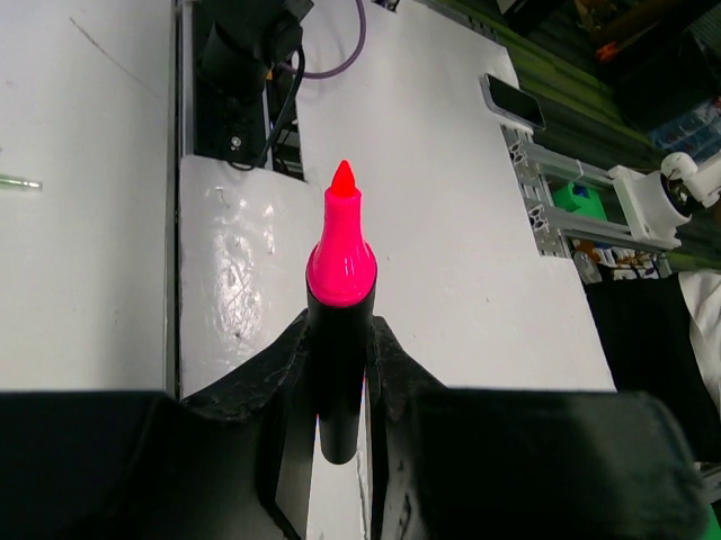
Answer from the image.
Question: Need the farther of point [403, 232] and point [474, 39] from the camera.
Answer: point [474, 39]

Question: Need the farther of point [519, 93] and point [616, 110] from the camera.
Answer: point [616, 110]

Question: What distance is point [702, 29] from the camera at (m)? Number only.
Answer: 3.44

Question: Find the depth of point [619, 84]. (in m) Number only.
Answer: 3.71

